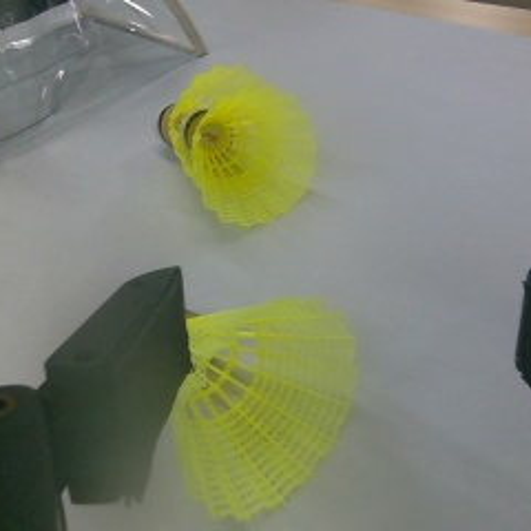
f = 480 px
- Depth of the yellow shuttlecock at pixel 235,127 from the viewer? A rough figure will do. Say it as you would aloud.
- two hundred fifty-eight millimetres
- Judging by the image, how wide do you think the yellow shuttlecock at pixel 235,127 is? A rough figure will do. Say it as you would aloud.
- sixty-three millimetres
